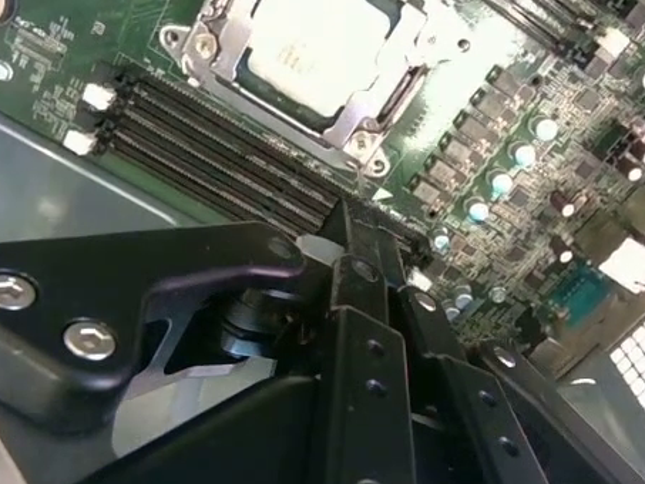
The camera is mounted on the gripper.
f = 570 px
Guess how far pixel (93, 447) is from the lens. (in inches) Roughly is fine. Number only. 3
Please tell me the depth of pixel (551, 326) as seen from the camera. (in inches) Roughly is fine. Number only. 10
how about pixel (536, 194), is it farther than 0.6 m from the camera no
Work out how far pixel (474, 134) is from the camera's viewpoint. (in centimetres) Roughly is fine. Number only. 22
